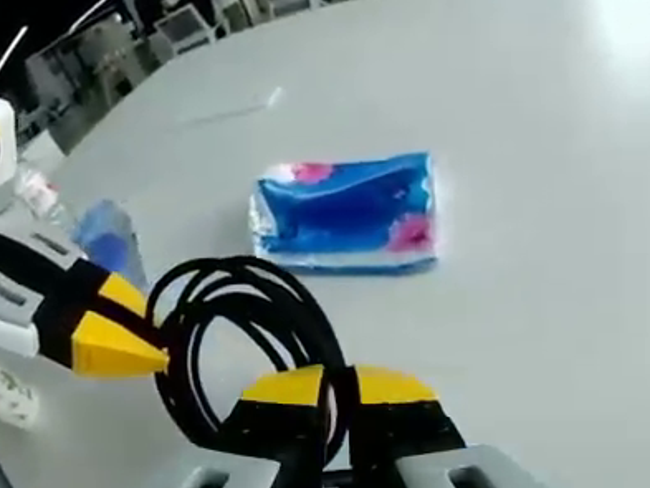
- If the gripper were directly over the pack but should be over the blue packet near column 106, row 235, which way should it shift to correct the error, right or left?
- Left
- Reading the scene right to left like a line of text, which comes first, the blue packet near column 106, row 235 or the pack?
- The pack
